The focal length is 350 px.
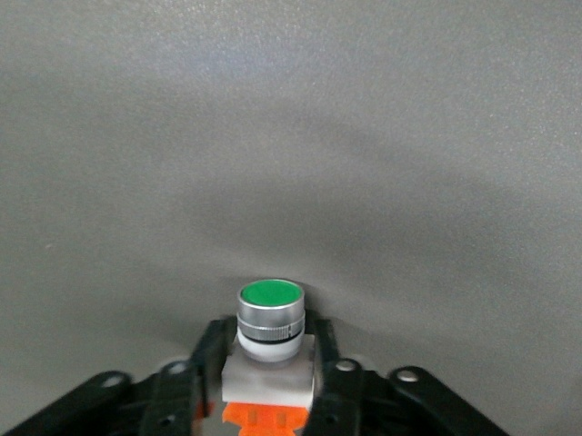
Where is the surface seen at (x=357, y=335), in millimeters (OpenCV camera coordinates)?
(29, 51, 159)

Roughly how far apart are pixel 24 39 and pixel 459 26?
0.161 metres

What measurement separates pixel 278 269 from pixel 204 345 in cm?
4.3

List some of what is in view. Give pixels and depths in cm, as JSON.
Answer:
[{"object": "green button", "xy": [270, 308], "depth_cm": 13.0}]

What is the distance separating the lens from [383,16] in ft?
0.402

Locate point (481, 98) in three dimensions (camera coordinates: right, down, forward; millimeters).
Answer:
(69, -45, 128)

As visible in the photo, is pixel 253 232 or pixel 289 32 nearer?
pixel 289 32

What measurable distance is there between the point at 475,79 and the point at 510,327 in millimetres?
105

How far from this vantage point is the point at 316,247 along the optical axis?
5.85 inches

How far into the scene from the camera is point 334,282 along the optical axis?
6.00 inches

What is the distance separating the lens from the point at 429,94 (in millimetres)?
129

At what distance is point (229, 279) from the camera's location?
0.511 feet

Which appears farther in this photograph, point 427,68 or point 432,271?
point 432,271

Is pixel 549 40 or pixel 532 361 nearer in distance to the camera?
pixel 549 40

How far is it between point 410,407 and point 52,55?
17.6 cm

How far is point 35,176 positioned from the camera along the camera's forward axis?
14.8 centimetres

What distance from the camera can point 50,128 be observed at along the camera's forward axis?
0.466ft

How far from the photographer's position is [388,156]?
0.136 metres
